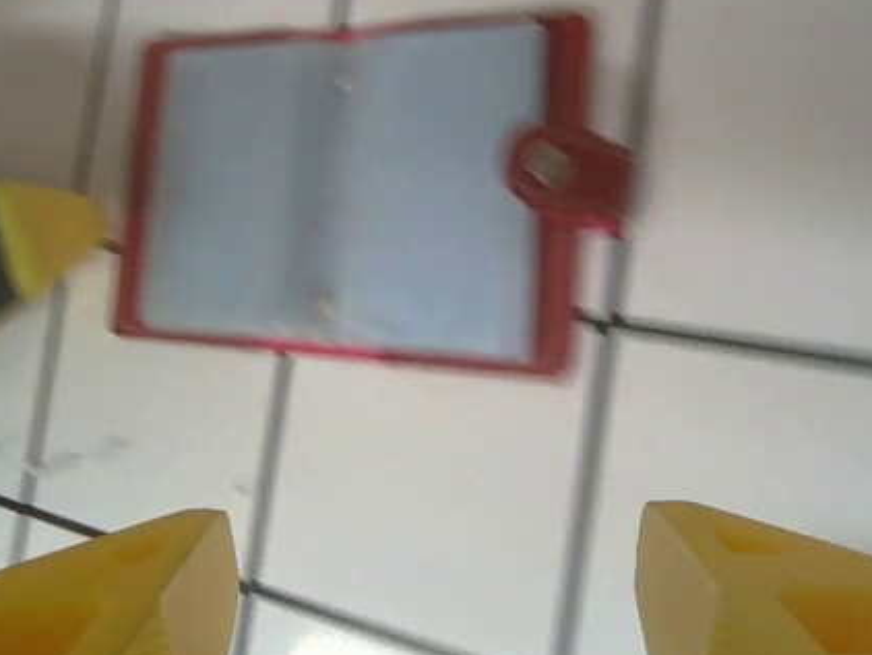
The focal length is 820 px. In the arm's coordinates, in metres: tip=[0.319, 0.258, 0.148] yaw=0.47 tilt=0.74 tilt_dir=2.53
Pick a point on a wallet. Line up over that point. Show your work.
Wallet: pixel (348, 184)
Where the gripper would land: (637, 452)
Error right in the image ≈ -0.080 m
Error up in the image ≈ 0.080 m
Image right, in the arm's axes = (cos(yaw), sin(yaw)) = (cos(0.47), sin(0.47)) = (0.892, 0.453)
Image up, in the arm's axes = (-sin(yaw), cos(yaw)) = (-0.453, 0.892)
Move = error right × image right + error up × image up = -0.080 × (0.892, 0.453) + 0.080 × (-0.453, 0.892) = (-0.108, 0.035) m
Target = tip + move = (0.319, 0.258) + (-0.108, 0.035) = (0.211, 0.293) m
Length of the move = √((-0.108)² + 0.035²) = 0.114 m
Lined up before the move (within 0.02 m)? 0.114 ≥ 0.02, so no
